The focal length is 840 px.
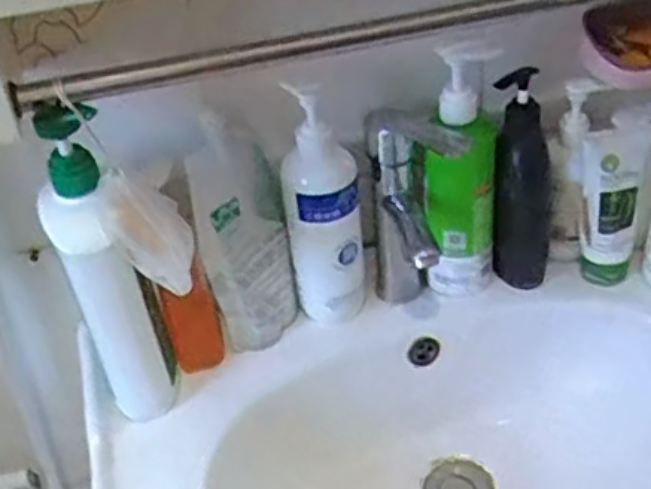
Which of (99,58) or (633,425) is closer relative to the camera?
(99,58)

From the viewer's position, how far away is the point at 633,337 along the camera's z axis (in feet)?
2.629

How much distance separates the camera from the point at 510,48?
0.689 meters

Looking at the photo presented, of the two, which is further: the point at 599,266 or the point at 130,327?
the point at 599,266

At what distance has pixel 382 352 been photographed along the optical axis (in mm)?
820

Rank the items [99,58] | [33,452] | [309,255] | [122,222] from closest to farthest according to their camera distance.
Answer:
[122,222] < [99,58] < [309,255] < [33,452]

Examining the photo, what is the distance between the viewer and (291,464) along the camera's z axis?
0.766 m

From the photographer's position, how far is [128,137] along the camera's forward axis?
26.96 inches

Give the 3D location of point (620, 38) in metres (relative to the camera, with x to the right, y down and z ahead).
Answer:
(0.267, -0.187, 0.760)

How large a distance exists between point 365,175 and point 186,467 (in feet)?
0.991

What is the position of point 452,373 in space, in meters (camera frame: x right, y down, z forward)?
(0.124, 0.126, 0.825)

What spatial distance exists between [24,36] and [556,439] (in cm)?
59.8

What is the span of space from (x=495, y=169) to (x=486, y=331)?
0.551 ft

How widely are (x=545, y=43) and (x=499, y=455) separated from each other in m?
0.392

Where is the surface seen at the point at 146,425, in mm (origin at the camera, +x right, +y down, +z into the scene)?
(-155, 157, 729)

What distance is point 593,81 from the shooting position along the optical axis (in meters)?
0.731

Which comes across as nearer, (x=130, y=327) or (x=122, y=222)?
(x=122, y=222)

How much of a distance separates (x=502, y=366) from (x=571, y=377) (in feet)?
0.217

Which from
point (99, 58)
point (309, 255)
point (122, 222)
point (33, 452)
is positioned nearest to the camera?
point (122, 222)

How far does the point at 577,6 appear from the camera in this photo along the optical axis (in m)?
0.663

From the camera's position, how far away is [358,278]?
78.6cm

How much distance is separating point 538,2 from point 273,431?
0.435m

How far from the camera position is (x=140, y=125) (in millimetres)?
675
